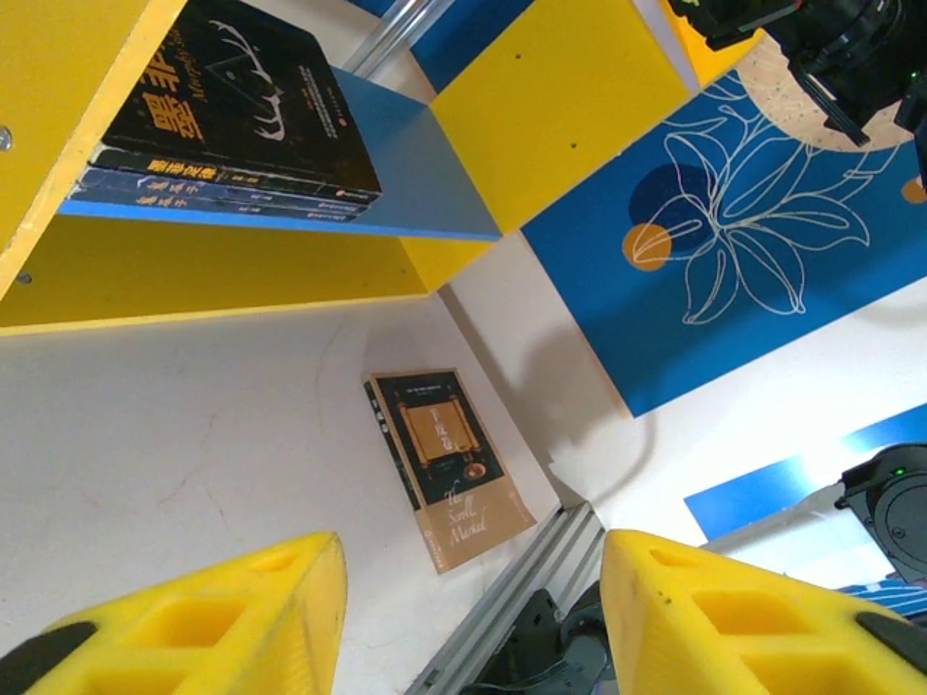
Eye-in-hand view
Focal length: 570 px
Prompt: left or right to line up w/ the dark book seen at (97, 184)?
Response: left

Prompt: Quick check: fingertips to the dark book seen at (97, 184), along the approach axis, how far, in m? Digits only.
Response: 0.22

